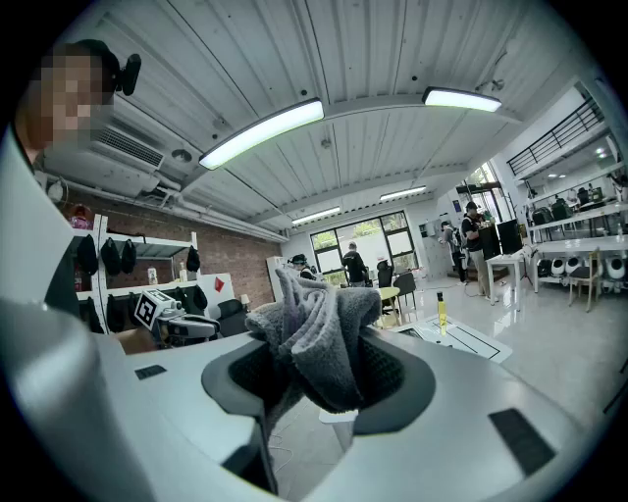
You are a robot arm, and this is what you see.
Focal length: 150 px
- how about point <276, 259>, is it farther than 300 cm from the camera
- Yes
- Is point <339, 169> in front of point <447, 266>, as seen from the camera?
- Yes
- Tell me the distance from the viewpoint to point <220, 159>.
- Around 120 cm
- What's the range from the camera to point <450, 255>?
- Around 394 cm
